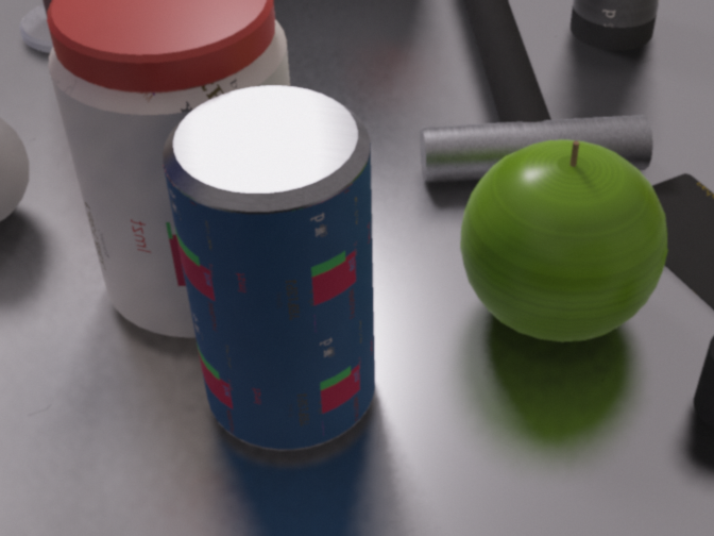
Input: Estimate the true distance between the hammer near 517,111 and the surface at 141,359. (in mm) Digits only.
Output: 220
Input: the can near 277,262 vs the hammer near 517,111, which is further away
Output: hammer
Input: Camera-to-surface at 276,161 range? (in mm) Digits only.
Output: 320
